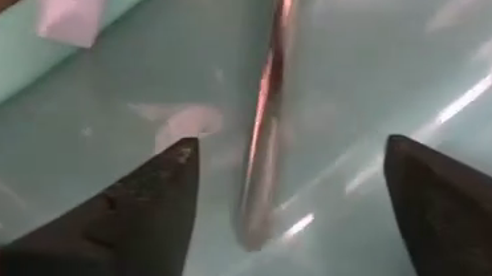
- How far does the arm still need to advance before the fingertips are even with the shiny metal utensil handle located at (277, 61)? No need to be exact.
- 3 centimeters.
